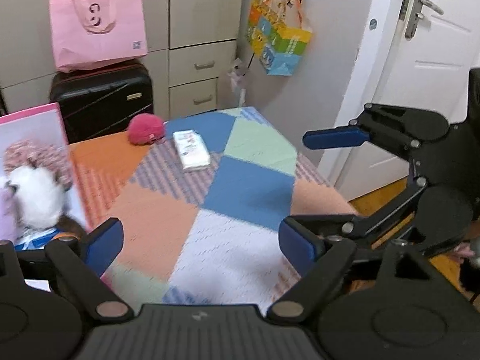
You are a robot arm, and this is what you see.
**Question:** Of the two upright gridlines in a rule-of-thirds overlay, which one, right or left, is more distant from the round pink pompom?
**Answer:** Right

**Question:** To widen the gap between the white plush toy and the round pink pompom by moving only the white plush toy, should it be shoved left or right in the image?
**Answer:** Left

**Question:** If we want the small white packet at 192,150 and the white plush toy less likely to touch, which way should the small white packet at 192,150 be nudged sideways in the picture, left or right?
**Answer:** Right

